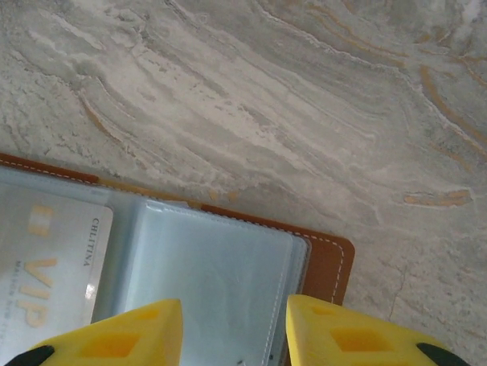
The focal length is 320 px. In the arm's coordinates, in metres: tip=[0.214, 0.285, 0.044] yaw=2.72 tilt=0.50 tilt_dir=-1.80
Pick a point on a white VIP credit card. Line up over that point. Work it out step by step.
White VIP credit card: pixel (39, 243)
Spot straight below the gripper: (240, 292)
Offset right in the picture ≈ -0.077 m
Offset up in the picture ≈ 0.019 m
Picture right, in the arm's axes = (cos(yaw), sin(yaw)) = (cos(2.72), sin(2.72)) = (-0.912, 0.409)
Picture up, in the arm's axes = (-sin(yaw), cos(yaw)) = (-0.409, -0.912)
Move = offset right × picture right + offset up × picture up = -0.077 × (-0.912, 0.409) + 0.019 × (-0.409, -0.912) = (0.062, -0.049) m
Goal = tip + move = (0.214, 0.285) + (0.062, -0.049) = (0.276, 0.236) m
Distance to move = √(0.062² + (-0.049)²) = 0.079 m
Lined up already (within 0.02 m)? 0.079 ≥ 0.02, so no
